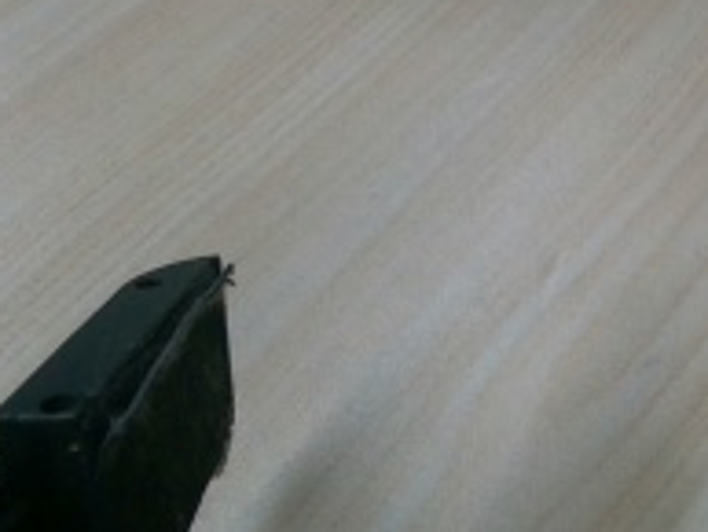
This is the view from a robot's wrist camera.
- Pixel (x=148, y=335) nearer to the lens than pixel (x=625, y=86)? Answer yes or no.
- Yes.
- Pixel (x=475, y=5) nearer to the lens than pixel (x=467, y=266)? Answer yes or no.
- No.
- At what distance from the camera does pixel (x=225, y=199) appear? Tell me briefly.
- Somewhere near 153 millimeters.
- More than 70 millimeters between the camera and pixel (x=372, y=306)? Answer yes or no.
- Yes.
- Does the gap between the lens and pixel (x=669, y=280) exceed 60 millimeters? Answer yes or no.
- Yes.
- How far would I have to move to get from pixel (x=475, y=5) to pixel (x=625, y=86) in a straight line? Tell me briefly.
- Somewhere around 38 millimeters.
